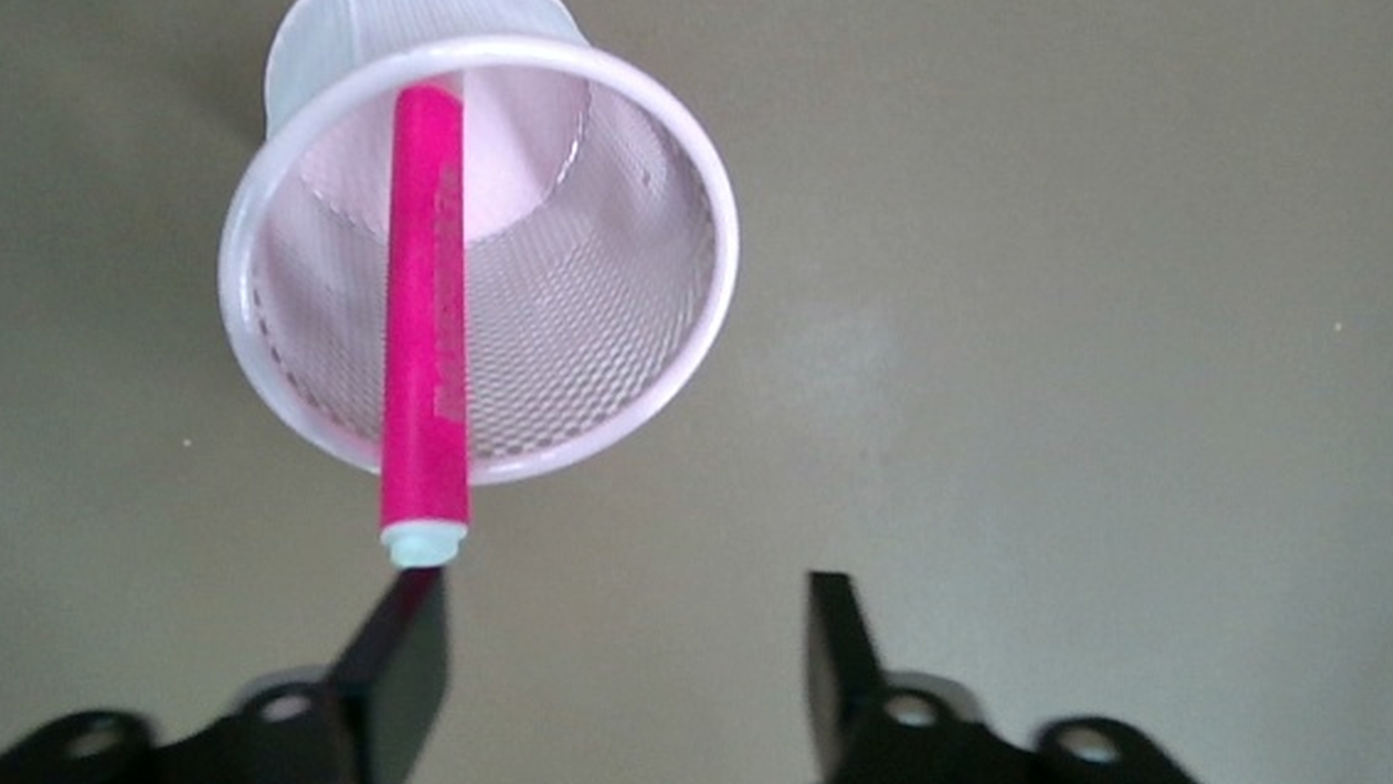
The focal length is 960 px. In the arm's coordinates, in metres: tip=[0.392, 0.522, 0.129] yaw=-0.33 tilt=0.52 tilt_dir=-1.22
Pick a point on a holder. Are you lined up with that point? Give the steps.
Holder: pixel (617, 343)
Spot straight below the gripper: (573, 468)
Gap right in the image ≈ 0.017 m
Gap up in the image ≈ 0.015 m
Image right, in the arm's axes = (cos(yaw), sin(yaw)) = (cos(-0.33), sin(-0.33)) = (0.946, -0.324)
Image up, in the arm's axes = (-sin(yaw), cos(yaw)) = (0.324, 0.946)
Move = gap right × image right + gap up × image up = 0.017 × (0.946, -0.324) + 0.015 × (0.324, 0.946) = (0.021, 0.009) m
Goal = tip + move = (0.392, 0.522) + (0.021, 0.009) = (0.413, 0.531) m
Distance to move = √(0.021² + 0.009²) = 0.023 m
Lined up (within 0.02 m)? 0.023 ≥ 0.02, so no
